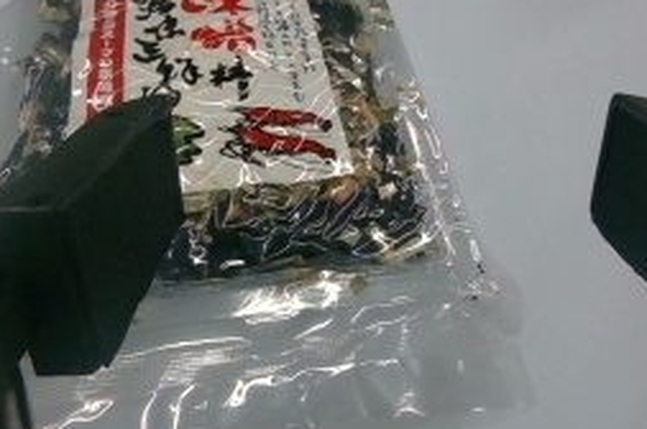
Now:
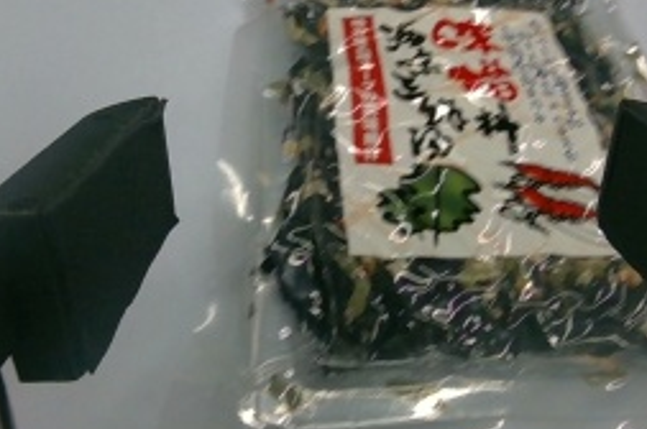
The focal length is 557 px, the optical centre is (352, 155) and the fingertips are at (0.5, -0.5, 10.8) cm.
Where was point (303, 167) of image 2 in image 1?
[29, 131]
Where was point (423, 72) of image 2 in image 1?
[167, 36]
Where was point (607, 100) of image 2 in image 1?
[346, 46]
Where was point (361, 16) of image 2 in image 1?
out of view
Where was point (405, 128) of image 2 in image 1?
[138, 87]
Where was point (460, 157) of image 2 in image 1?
[188, 107]
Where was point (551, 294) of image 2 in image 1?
[255, 217]
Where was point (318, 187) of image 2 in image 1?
[40, 147]
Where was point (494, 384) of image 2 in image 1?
[196, 299]
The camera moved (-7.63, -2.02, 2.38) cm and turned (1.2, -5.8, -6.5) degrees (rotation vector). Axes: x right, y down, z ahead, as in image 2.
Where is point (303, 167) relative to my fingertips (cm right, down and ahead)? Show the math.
In image 1: (29, 131)
Lens distortion: small
With the camera's turn undone = (29, 131) rotated by (-1.2, 5.8, 6.5) degrees = (104, 112)
Shift in x = 104 − 303 = -199 px
Pixels from centre = 104 − 352 = -248 px
Depth = (focal length × move right − pixels from centre × move ahead) ÷ shift = (557 × (-7.63) − (-248) × 2.38) ÷ (-199) = (-4249.91 − (-590.24)) ÷ (-199) = -3659.67 ÷ (-199) = 18.4 cm
Right of the camera = (x − centre x) × depth ÷ focal length = (303 − 352) × 18.4 ÷ 557 = -1.6 cm
Down from the camera = (y − centre y) × depth ÷ focal length = (167 − 155) × 18.4 ÷ 557 = 0.4 cm
From the fingertips = (right, down, depth) − fingertips = (-1.6, 0.4, 18.4) − (0.5, -0.5, 10.8) = (-2.1, 0.9, 7.6) cm
Is that point where the fingertips would close? no
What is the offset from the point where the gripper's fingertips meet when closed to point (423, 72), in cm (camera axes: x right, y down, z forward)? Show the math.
In image 1: (167, 36)
Lens distortion: small
With the camera's turn undone = (167, 36) rotated by (-1.2, 5.8, 6.5) degrees = (242, 35)
Shift in x = 242 − 423 = -181 px
Pixels from centre = 242 − 352 = -110 px
Depth = (focal length × move right − pixels from centre × move ahead) ÷ shift = (557 × (-7.63) − (-110) × 2.38) ÷ (-181) = (-4249.91 − (-261.8)) ÷ (-181) = -3988.11 ÷ (-181) = 22.0 cm
Right of the camera = (x − centre x) × depth ÷ focal length = (423 − 352) × 22.0 ÷ 557 = 2.8 cm
Down from the camera = (y − centre y) × depth ÷ focal length = (72 − 155) × 22.0 ÷ 557 = -3.3 cm
From the fingertips = (right, down, depth) − fingertips = (2.8, -3.3, 22.0) − (0.5, -0.5, 10.8) = (2.3, -2.8, 11.2) cm
Is that point where the fingertips would close? no
